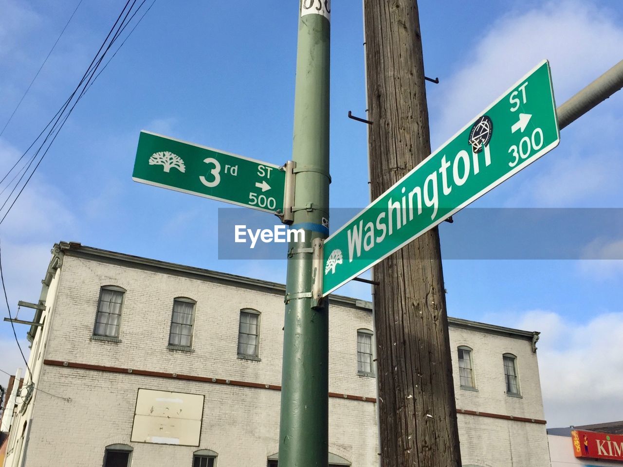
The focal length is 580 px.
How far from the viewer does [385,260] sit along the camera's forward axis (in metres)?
3.68

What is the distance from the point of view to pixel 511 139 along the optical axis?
88.2 inches

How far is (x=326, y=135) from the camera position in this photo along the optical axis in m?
3.59

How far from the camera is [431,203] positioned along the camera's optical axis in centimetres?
260

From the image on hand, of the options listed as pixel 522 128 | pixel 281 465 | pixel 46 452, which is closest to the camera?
pixel 522 128

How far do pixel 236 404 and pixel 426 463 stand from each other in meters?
18.5

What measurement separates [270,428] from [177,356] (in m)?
4.29

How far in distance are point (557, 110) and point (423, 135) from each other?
1543 millimetres

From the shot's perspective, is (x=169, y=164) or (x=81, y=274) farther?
(x=81, y=274)

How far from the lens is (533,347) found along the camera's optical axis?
28.2 metres

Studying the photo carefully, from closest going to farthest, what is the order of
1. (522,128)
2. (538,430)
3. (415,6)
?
(522,128)
(415,6)
(538,430)

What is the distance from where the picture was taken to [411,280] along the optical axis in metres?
3.50

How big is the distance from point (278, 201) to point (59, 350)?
17435 millimetres

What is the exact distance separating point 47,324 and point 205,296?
537 centimetres

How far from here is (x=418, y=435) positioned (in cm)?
311

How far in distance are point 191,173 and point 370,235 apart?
127cm

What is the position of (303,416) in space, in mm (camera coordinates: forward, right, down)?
(2871, -40, 913)

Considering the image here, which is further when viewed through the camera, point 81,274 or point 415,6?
point 81,274

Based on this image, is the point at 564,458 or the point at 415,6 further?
the point at 564,458

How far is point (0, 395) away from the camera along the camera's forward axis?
1353 inches

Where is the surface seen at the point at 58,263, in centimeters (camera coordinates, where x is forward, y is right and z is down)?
(1969, -864, 104)

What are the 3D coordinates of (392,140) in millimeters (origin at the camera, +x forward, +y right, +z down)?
(3936, 553, -633)

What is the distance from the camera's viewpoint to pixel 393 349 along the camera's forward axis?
341 centimetres
